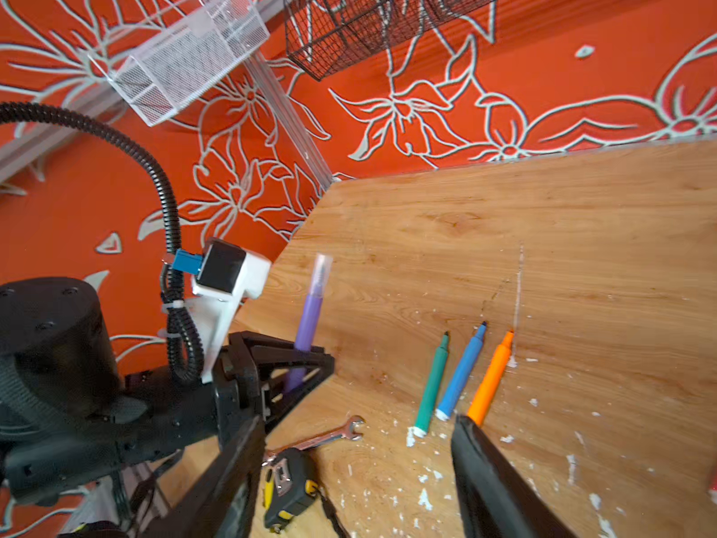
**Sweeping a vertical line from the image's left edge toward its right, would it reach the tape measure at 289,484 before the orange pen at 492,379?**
yes

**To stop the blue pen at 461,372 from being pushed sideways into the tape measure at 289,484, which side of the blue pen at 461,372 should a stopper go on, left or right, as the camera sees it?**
left

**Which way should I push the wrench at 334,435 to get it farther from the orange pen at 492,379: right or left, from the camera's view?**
left

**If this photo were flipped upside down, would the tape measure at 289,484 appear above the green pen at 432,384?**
yes

